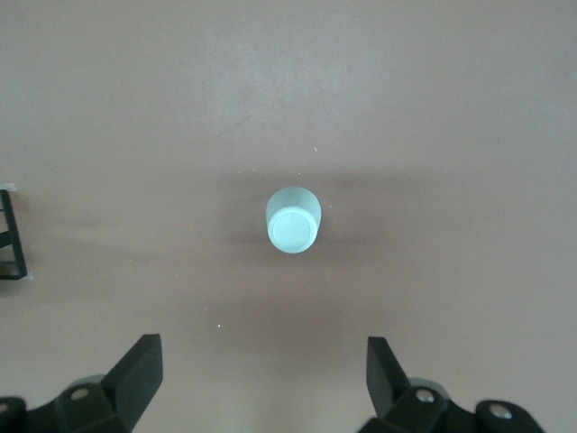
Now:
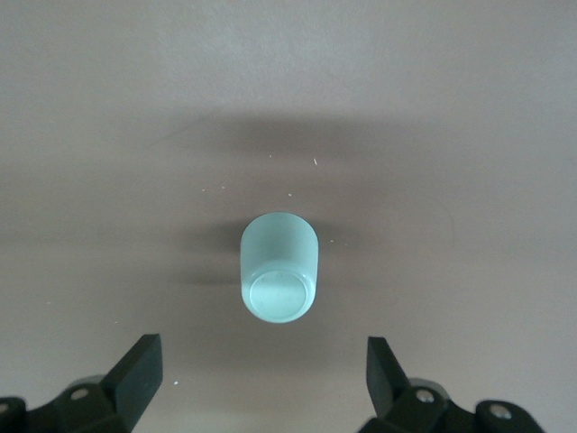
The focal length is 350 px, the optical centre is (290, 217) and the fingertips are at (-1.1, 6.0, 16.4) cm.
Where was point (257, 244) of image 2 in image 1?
[277, 201]
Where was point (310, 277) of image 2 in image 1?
[314, 220]
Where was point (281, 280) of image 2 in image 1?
[293, 219]
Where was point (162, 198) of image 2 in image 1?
[212, 179]
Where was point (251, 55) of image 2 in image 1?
[270, 81]
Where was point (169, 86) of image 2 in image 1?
[217, 103]
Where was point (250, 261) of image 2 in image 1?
[272, 209]
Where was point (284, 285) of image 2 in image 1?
[295, 223]
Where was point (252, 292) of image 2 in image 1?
[275, 228]
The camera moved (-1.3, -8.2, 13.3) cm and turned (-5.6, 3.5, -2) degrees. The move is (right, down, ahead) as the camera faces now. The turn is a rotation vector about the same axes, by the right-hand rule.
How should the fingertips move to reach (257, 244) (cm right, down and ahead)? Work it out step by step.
Same point in image 1: (277, 201)
Lens distortion: small
Without the rotation = (277, 201) rotated by (5.6, -3.5, 2) degrees = (256, 165)
Disparity in y = 165 - 244 = -79 px
Pixels from centre = 165 - 217 = -52 px
Depth = (focal length · move down - pixels from centre · move ahead) / disparity = (350 · (-8.2) - (-52) · 13.3) / (-79) = (-2870 - (-691.6)) / (-79) = -2178.4 / (-79) = 27.6 cm
Right of the camera = (x - centre x) · depth / focal length = (257 - 290) · 27.6 / 350 = -2.6 cm
Down from the camera = (y - centre y) · depth / focal length = (244 - 217) · 27.6 / 350 = 2.1 cm
Offset = (right, down, depth) - fingertips = (-2.6, 2.1, 27.6) - (-1.1, 6.0, 16.4) = (-1.5, -3.9, 11.2) cm
Between the fingers? no
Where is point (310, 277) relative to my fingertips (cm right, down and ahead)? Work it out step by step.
Same point in image 1: (314, 220)
Lens distortion: small
Without the rotation = (314, 220) rotated by (5.6, -3.5, 2) degrees = (293, 186)
Disparity in y = 186 - 277 = -91 px
Pixels from centre = 186 - 217 = -31 px
Depth = (focal length · move down - pixels from centre · move ahead) / disparity = (350 · (-8.2) - (-31) · 13.3) / (-91) = (-2870 - (-412.3)) / (-91) = -2457.7 / (-91) = 27.0 cm
Right of the camera = (x - centre x) · depth / focal length = (310 - 290) · 27.0 / 350 = 1.5 cm
Down from the camera = (y - centre y) · depth / focal length = (277 - 217) · 27.0 / 350 = 4.6 cm
Offset = (right, down, depth) - fingertips = (1.5, 4.6, 27.0) - (-1.1, 6.0, 16.4) = (2.6, -1.4, 10.6) cm
Between the fingers? no
